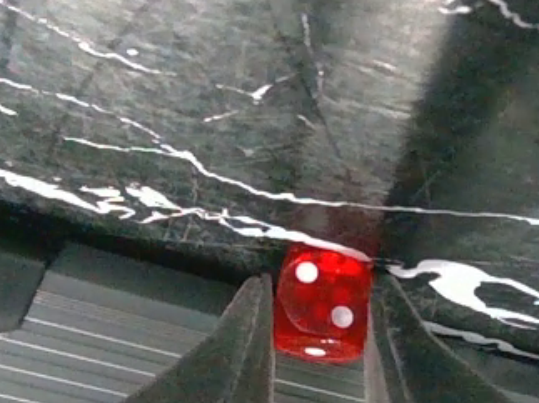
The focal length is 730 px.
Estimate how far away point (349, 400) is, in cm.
15.3
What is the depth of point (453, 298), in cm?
15.1
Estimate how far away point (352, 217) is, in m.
0.122
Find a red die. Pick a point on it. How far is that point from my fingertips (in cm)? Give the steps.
Where the fingertips would meet: pixel (322, 290), depth: about 14.9 cm
Red die: pixel (322, 307), depth: about 13.5 cm
Forward = object depth - fingertip depth = 13.5 - 14.9 = -1.4 cm
Right of the fingertips: about 0.0 cm
Down from the fingertips: about 0.1 cm
Straight-line distance = sqrt(forward^2 + right^2 + down^2) = sqrt((-1.4)^2 + 0.0^2 + 0.1^2) = 1.4 cm
